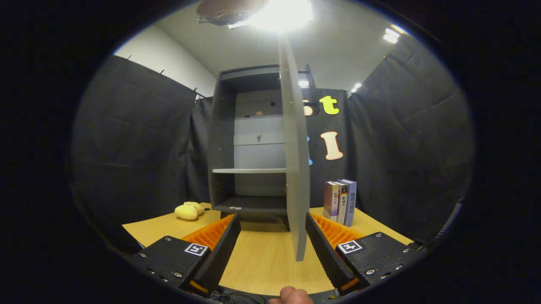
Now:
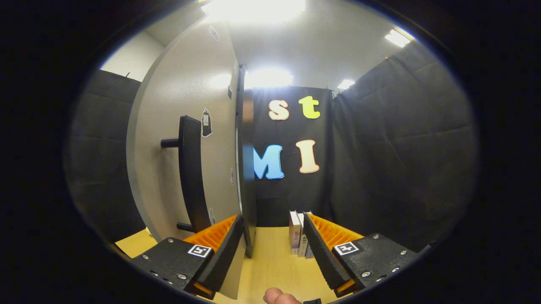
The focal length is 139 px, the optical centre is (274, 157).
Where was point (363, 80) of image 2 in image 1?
[370, 78]
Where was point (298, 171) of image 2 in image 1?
[324, 158]
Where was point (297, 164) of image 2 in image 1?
[323, 152]
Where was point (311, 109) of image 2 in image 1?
[331, 107]
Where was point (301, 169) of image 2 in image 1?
[327, 157]
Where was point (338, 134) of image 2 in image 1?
[356, 126]
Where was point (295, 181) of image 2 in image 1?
[323, 167]
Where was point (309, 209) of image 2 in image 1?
hidden
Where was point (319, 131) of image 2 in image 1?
[340, 124]
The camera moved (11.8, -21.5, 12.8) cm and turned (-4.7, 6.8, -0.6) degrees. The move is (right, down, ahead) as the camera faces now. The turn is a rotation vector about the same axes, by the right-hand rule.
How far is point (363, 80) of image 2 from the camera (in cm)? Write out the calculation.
Match in image 1: (370, 78)
Lens distortion: too large to triangulate
Depth ≈ 67.6 cm
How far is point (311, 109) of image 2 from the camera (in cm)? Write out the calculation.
Match in image 1: (331, 107)
Lens distortion: too large to triangulate
Depth ≈ 119.7 cm
